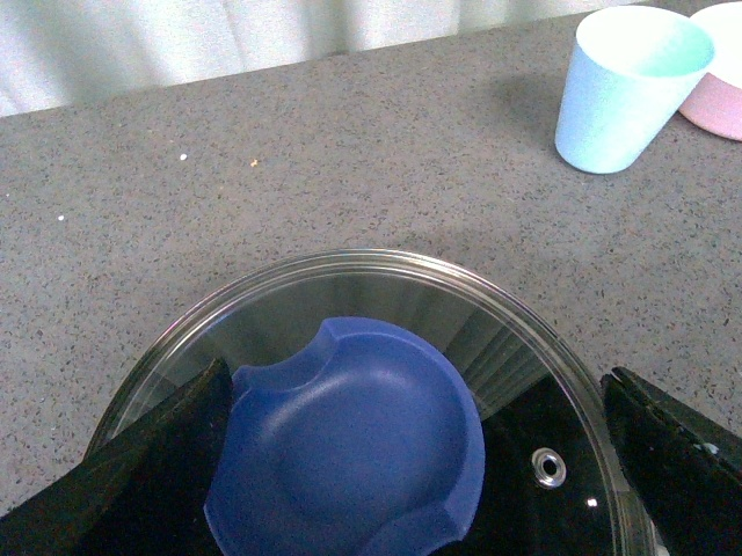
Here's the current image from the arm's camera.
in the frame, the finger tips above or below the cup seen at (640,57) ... below
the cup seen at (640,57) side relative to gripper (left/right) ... right
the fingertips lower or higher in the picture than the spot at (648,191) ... lower
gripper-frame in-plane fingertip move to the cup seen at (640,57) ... right 16.6 cm, then up 4.9 cm
